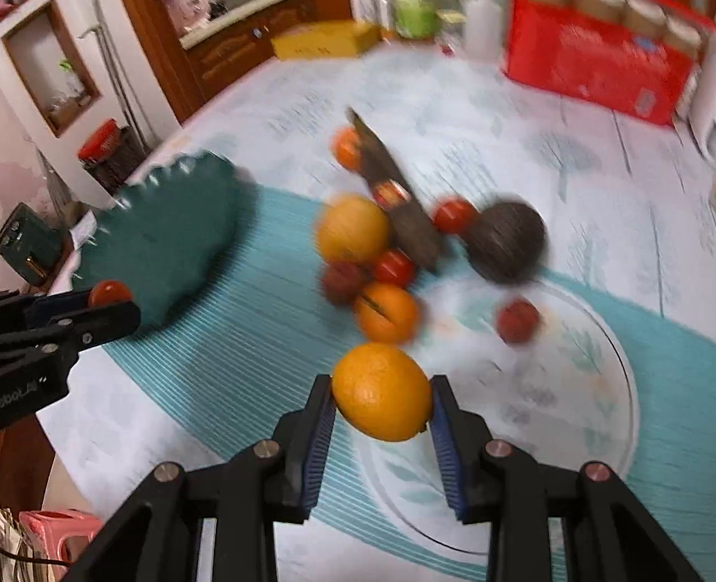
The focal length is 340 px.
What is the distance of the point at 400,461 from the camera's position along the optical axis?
18.7cm

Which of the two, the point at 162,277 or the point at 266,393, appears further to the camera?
the point at 162,277

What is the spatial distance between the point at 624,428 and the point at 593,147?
1.028ft

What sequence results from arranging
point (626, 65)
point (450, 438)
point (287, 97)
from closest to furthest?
point (450, 438) → point (626, 65) → point (287, 97)

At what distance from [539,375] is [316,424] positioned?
174 mm

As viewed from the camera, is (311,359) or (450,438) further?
(311,359)

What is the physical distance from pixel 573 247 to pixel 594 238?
2.9 centimetres

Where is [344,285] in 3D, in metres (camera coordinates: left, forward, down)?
(0.009, 0.227, -0.004)

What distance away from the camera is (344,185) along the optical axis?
31.3cm

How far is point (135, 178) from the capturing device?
41.4 cm

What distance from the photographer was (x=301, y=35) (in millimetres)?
496

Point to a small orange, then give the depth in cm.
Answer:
(382, 391), 9.9 cm

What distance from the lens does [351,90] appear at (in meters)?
0.42

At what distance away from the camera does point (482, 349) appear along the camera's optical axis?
21.4cm

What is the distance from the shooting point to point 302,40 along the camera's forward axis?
1.612 ft

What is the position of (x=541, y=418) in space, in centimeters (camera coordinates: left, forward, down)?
(-11.6, 18.3, 8.2)

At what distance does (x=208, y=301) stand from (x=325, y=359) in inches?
4.69

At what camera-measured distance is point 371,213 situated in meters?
0.23
